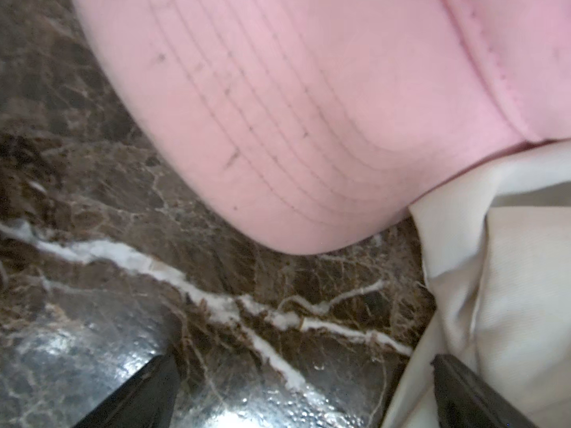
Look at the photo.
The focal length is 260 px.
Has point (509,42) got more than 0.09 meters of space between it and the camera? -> no
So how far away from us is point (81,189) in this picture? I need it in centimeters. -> 10.0 centimeters
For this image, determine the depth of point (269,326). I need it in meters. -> 0.105 meters
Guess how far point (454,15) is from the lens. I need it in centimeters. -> 5.8 centimeters
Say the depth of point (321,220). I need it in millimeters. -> 79 millimeters
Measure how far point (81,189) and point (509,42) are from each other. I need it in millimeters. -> 135 millimeters
